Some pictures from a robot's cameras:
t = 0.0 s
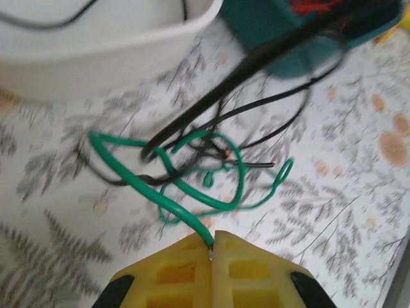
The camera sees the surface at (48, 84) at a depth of 0.137 metres.
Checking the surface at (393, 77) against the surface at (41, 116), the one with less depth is the surface at (41, 116).
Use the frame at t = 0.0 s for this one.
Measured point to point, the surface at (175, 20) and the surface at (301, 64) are 0.114 metres apart.
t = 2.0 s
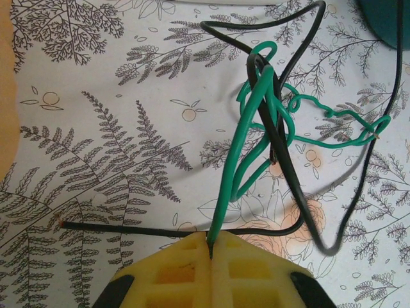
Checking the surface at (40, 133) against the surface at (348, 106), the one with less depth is the surface at (40, 133).
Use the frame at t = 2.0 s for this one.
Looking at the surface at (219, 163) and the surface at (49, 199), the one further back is the surface at (219, 163).
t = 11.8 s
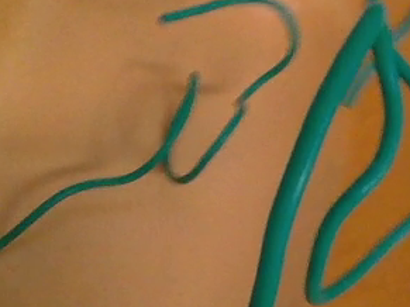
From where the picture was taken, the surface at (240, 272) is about 0.198 metres away.
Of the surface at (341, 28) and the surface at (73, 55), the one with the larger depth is the surface at (341, 28).
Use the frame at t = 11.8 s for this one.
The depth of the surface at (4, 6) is 0.191 metres.
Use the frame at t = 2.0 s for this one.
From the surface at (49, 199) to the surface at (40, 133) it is 0.033 metres.
